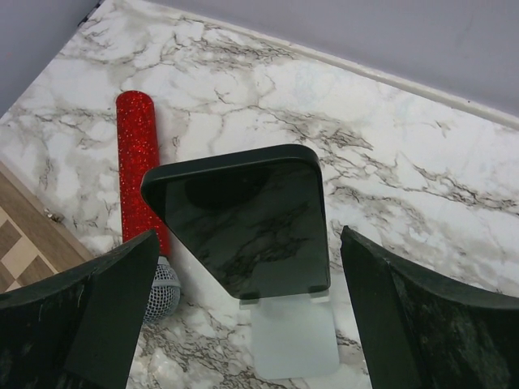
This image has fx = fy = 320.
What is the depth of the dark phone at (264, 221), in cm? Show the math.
Real span ~ 7.0 cm
Opposite edges: (173, 232), (325, 215)
Apparent span = sqrt((325 - 173)**2 + (232 - 215)**2) = 153 px
Depth = focal length * real span / apparent span = 320 * 7.0 / 153 = 14.6 cm
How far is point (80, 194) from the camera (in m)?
0.349
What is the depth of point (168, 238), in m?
0.308
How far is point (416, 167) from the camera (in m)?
0.286
